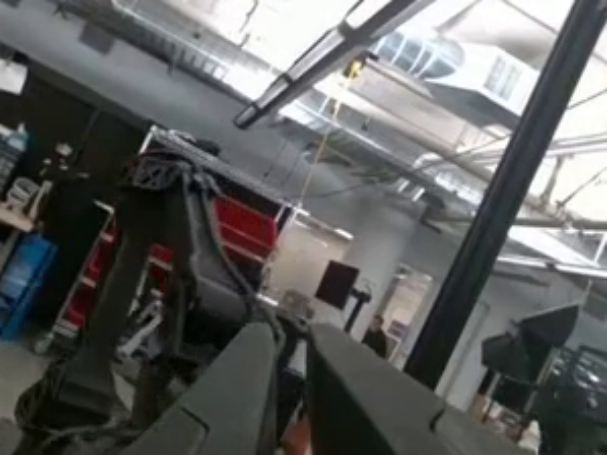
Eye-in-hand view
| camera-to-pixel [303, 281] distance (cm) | 448 |
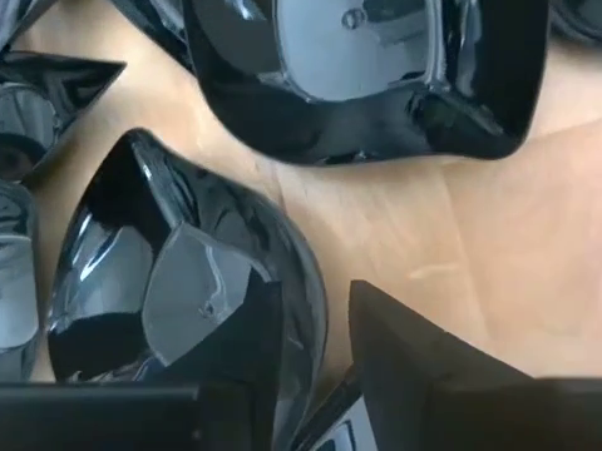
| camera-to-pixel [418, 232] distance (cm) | 12 |
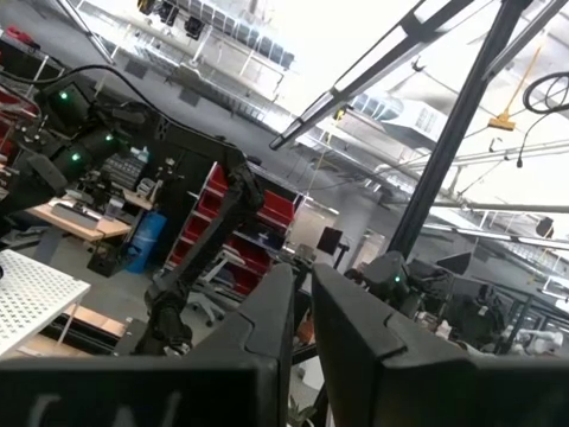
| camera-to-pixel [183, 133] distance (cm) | 63 |
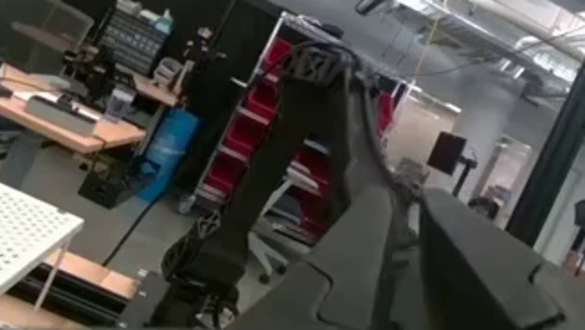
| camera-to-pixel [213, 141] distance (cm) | 402 |
